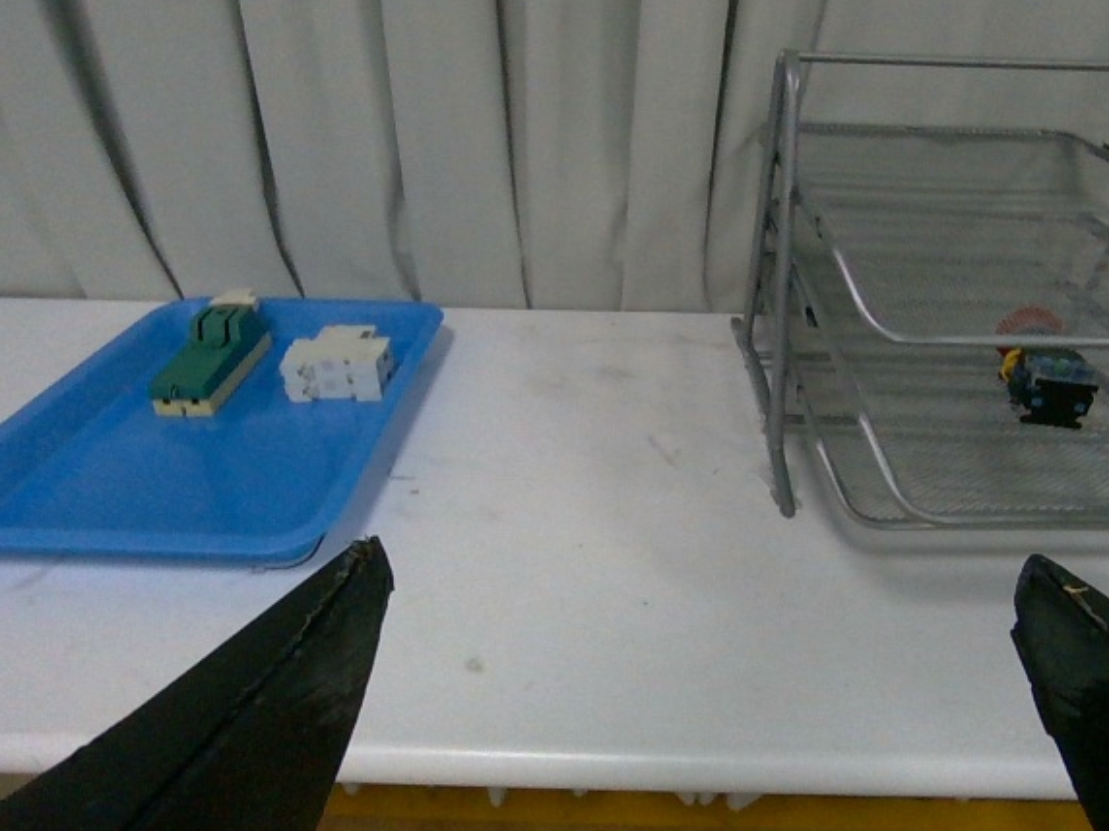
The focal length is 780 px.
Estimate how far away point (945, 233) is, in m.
0.680
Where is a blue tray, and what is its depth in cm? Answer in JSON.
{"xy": [291, 465], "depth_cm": 53.7}
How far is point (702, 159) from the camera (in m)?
0.648
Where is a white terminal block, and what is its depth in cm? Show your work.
Position in the image: (346, 363)
Opposite edges: (280, 365), (392, 362)
Size in pixels = sqrt((392 - 280)^2 + (365 - 362)^2) = 112 px
Physical size ≈ 8.4 cm
Distance = focal length * physical size / size in pixels = 780 * 8.4 / 112 = 58.5 cm
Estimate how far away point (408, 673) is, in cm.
38.9
